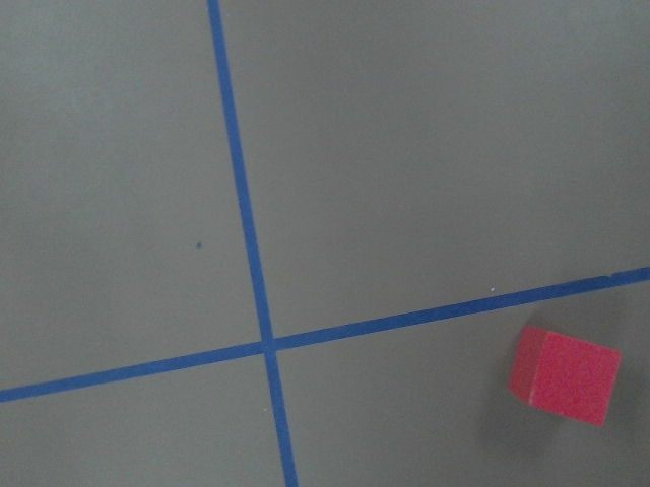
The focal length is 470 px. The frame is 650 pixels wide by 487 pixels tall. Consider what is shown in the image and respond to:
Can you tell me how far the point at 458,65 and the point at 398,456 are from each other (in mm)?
315

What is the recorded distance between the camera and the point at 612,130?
1.199 feet

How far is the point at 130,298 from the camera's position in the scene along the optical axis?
39.6cm

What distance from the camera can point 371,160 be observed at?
382 millimetres

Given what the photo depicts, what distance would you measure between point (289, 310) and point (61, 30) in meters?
0.319

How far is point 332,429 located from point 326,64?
297 mm

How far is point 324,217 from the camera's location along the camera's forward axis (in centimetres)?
38.4

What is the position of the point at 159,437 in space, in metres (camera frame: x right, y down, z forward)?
(-0.136, 0.159, 0.389)

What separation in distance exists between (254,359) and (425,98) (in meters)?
0.253

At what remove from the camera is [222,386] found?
15.17 inches

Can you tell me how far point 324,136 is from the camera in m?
0.387

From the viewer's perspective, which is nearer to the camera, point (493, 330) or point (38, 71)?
point (493, 330)

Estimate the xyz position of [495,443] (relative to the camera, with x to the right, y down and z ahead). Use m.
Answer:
(0.131, 0.153, 0.363)

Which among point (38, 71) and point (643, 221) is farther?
point (38, 71)

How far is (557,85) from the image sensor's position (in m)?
0.371

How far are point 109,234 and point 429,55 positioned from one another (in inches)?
12.01

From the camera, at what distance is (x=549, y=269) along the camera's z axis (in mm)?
365

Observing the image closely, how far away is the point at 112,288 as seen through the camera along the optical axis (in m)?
0.398

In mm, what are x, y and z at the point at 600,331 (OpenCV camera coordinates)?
(211, 66, 360)

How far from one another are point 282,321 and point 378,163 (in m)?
0.149

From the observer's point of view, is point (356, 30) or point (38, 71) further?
point (38, 71)
